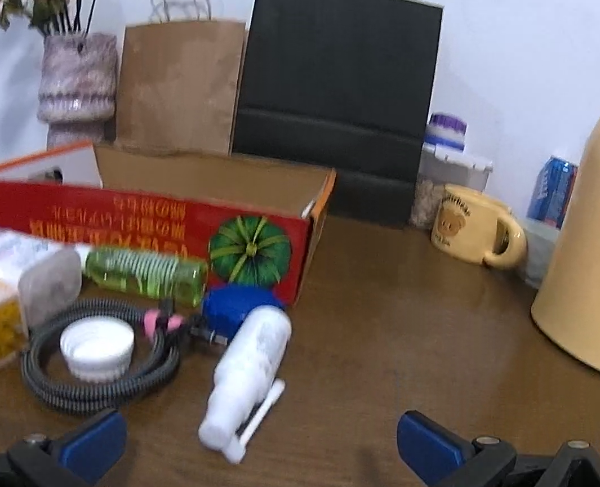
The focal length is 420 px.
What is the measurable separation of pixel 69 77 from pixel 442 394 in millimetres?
637

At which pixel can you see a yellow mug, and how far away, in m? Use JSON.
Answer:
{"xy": [476, 232], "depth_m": 0.490}

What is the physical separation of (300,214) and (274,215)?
0.233 metres

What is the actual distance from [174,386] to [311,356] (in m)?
0.089

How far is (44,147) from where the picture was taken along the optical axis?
2.312ft

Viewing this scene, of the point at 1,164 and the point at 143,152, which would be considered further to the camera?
the point at 143,152

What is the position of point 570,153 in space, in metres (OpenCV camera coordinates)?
(0.487, -0.181, 0.631)

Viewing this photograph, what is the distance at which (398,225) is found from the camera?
58.0 centimetres

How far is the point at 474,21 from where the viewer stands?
582 mm

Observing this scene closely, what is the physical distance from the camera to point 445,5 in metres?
0.579

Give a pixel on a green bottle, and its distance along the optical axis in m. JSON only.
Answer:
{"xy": [150, 272], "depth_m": 0.274}

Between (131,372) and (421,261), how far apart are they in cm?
34.9

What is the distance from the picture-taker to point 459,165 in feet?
1.823

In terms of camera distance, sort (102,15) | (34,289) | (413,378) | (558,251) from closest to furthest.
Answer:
(34,289) < (413,378) < (558,251) < (102,15)

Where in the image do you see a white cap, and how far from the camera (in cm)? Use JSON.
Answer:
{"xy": [97, 348], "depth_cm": 19.7}

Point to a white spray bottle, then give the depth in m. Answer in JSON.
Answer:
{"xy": [248, 365], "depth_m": 0.192}

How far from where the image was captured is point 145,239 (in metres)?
0.301

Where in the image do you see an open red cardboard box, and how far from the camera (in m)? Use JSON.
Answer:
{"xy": [150, 224], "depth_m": 0.295}

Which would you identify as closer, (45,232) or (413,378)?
(413,378)

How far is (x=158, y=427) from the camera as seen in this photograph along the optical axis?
0.175 meters

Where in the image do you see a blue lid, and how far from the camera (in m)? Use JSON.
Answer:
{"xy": [234, 305], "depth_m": 0.262}

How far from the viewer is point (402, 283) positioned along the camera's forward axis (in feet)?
1.290

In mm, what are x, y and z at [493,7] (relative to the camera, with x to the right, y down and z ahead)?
(326, -409, 568)
